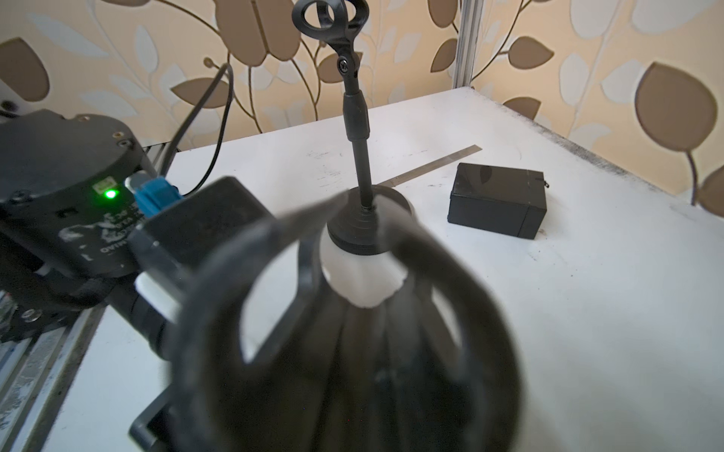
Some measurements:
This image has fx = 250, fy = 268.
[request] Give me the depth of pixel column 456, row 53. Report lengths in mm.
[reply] 636
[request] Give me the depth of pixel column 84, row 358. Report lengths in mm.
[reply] 248
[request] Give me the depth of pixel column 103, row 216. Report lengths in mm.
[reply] 125
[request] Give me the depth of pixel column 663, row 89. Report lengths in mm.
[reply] 325
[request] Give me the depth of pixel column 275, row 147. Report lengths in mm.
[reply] 516
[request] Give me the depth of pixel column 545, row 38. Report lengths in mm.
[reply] 450
